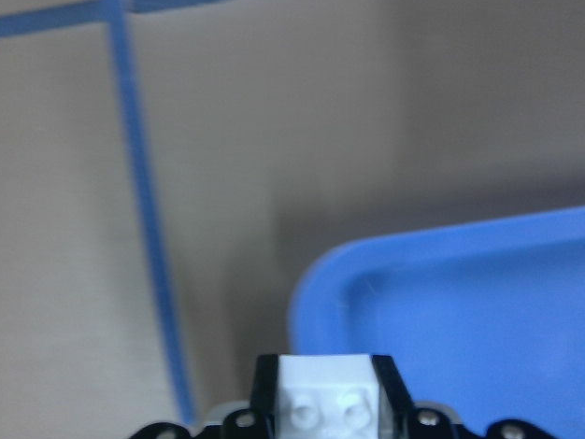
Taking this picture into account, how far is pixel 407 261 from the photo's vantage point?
179 millimetres

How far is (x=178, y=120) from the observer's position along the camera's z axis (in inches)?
8.53

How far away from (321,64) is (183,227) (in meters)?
0.107

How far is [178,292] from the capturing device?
0.230 m

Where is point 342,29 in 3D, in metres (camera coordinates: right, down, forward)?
(0.024, -0.091, 0.209)

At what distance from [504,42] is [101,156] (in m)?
0.206

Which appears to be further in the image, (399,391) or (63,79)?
(63,79)

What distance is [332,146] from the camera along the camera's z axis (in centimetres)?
21.5

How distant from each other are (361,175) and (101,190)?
13.3 cm

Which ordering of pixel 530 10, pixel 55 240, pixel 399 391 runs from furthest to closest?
1. pixel 55 240
2. pixel 530 10
3. pixel 399 391

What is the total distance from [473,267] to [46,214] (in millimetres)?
222

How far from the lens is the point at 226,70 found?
0.213 meters

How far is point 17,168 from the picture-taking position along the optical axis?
22.2 cm

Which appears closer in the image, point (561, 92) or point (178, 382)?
point (561, 92)

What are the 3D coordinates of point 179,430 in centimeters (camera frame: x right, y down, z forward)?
(-2.8, 5.2, 10.7)

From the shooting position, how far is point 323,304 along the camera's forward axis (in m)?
0.195

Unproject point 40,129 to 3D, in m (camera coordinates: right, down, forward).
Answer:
(-0.127, -0.045, 0.219)

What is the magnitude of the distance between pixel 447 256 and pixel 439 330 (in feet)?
0.245

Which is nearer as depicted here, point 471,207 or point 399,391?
point 399,391

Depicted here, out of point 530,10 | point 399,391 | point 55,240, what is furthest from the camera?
point 55,240

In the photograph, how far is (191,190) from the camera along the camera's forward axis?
221 millimetres

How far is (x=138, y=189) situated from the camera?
22.2 centimetres

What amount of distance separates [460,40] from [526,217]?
0.098m
